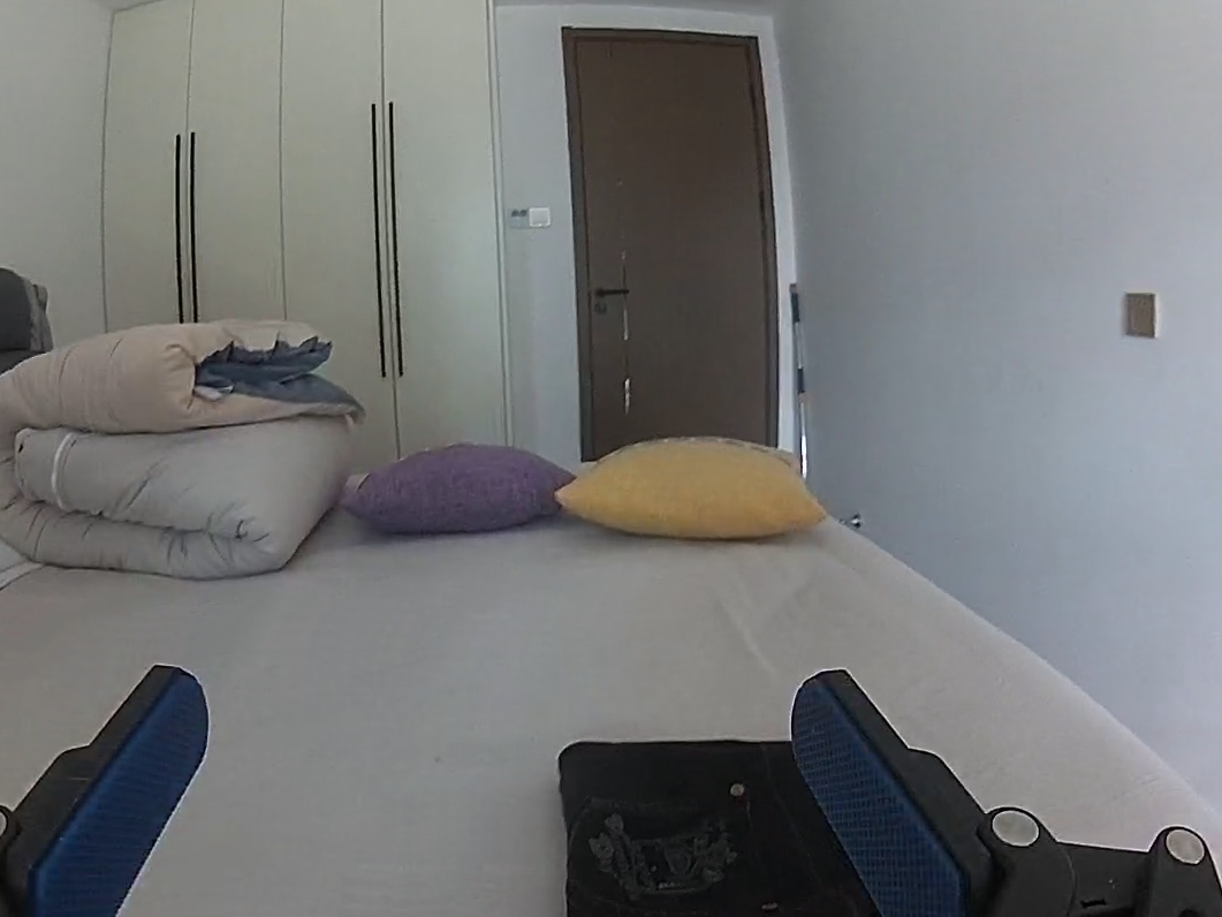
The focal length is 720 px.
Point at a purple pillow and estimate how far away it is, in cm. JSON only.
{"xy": [457, 486], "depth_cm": 130.9}
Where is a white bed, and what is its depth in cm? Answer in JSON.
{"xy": [404, 707], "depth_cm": 74.6}
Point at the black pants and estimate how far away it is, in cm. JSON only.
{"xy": [704, 866], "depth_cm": 41.7}
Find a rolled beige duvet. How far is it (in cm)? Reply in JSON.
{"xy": [165, 452], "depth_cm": 105.2}
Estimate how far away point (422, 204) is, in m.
2.32
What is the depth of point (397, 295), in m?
2.37
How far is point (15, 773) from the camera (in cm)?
55.2
